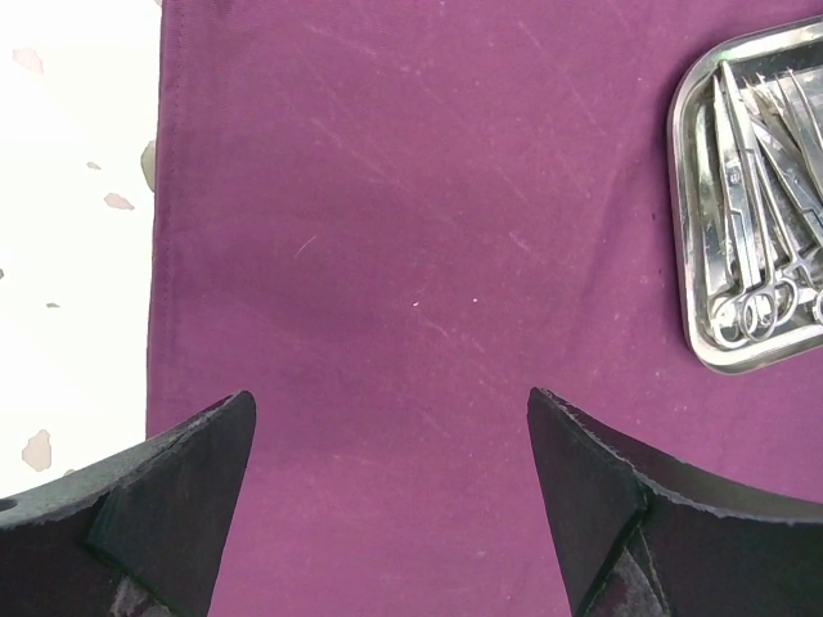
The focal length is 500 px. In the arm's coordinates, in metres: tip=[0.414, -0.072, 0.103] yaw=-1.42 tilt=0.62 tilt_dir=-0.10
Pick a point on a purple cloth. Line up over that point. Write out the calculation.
Purple cloth: pixel (416, 219)
Spot straight below the gripper: (367, 323)
Gap right in the picture ≈ 0.022 m
Gap up in the picture ≈ 0.046 m
Picture right, in the arm's axes = (cos(yaw), sin(yaw)) = (cos(-1.42), sin(-1.42)) = (0.150, -0.989)
Picture up, in the arm's axes = (-sin(yaw), cos(yaw)) = (0.989, 0.150)
Move = gap right × picture right + gap up × picture up = 0.022 × (0.150, -0.989) + 0.046 × (0.989, 0.150) = (0.049, -0.015) m
Goal = tip + move = (0.414, -0.072) + (0.049, -0.015) = (0.463, -0.087) m
Length of the move = √(0.049² + (-0.015)²) = 0.051 m
Lined up before moving (within 0.02 m)? 0.051 ≥ 0.02, so no
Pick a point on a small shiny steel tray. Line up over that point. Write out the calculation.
Small shiny steel tray: pixel (767, 71)
Spot straight below the gripper: (367, 323)
Gap right in the picture ≈ 0.187 m
Gap up in the picture ≈ 0.114 m
Picture right, in the arm's axes = (cos(yaw), sin(yaw)) = (cos(-1.42), sin(-1.42)) = (0.150, -0.989)
Picture up, in the arm's axes = (-sin(yaw), cos(yaw)) = (0.989, 0.150)
Move = gap right × picture right + gap up × picture up = 0.187 × (0.150, -0.989) + 0.114 × (0.989, 0.150) = (0.141, -0.168) m
Goal = tip + move = (0.414, -0.072) + (0.141, -0.168) = (0.555, -0.240) m
Length of the move = √(0.141² + (-0.168)²) = 0.219 m
Lined up before moving (within 0.02 m)? 0.219 ≥ 0.02, so no
